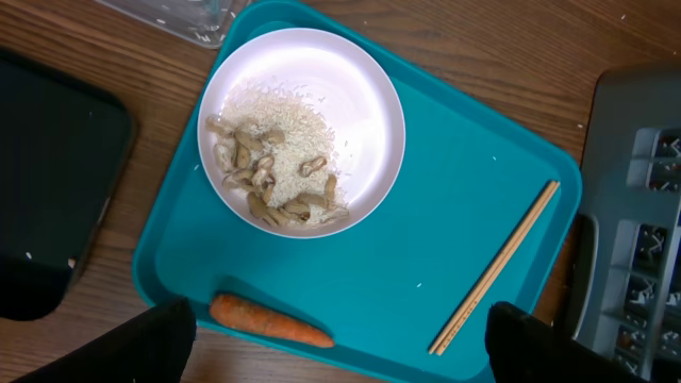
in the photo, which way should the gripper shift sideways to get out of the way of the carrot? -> Right
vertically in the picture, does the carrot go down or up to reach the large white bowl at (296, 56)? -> Up
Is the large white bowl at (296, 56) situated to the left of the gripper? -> Yes
